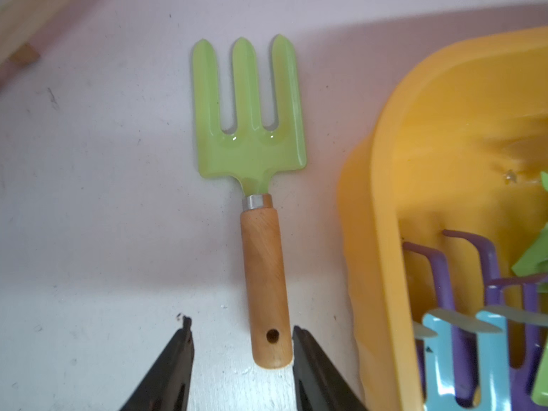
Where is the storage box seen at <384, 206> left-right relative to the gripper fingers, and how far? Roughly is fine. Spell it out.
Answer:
five centimetres right
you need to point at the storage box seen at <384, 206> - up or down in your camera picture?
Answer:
up
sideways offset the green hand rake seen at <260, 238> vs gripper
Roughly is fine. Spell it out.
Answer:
one centimetre right
